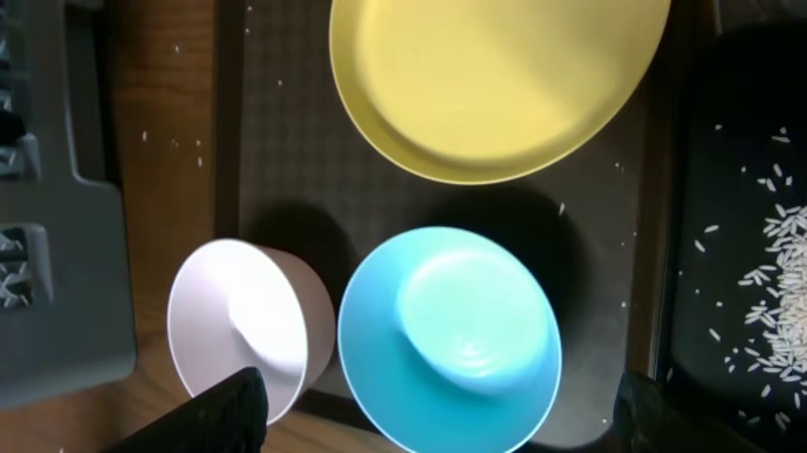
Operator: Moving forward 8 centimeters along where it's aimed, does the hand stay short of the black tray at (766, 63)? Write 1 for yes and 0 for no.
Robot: 1
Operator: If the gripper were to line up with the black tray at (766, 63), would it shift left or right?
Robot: Right
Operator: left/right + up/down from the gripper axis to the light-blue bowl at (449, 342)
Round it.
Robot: Right 1 centimeter and down 9 centimeters
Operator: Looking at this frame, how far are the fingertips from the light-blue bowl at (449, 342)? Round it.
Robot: ~18 centimeters
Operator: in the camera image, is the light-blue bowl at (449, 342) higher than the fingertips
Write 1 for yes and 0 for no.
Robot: 1
